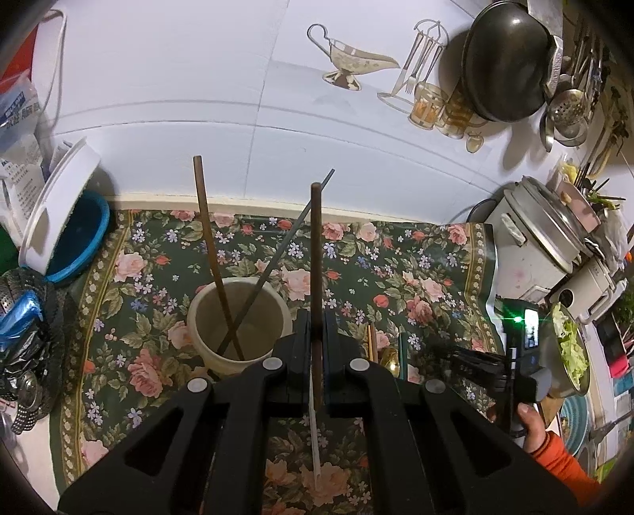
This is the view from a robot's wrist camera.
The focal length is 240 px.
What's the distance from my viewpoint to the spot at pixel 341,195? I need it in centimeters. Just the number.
41.6
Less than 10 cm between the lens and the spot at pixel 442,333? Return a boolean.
False
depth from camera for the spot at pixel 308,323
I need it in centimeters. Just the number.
11.0
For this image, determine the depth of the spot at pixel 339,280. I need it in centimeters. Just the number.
38.3
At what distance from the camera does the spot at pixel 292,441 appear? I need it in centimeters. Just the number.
20.8
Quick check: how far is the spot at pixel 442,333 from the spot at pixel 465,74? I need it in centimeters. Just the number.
41.4
